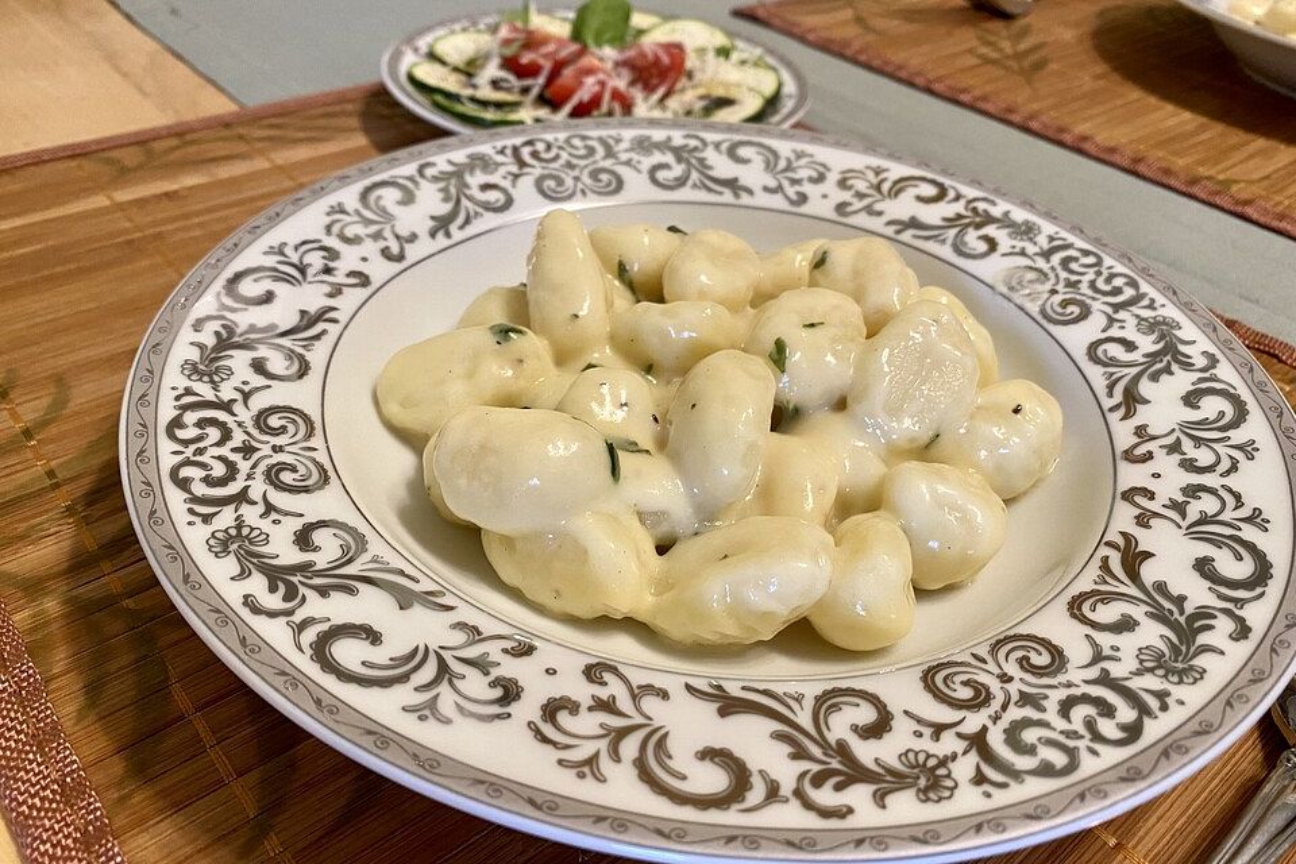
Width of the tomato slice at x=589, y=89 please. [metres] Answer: Approximately 0.037 metres
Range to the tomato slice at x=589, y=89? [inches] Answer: Approximately 25.9 inches
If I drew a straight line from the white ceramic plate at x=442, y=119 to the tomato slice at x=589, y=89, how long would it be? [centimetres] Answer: Approximately 7.0 centimetres
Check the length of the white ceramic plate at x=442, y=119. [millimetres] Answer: Approximately 188 millimetres
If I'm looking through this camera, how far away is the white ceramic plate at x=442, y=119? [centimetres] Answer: Approximately 62.8 centimetres
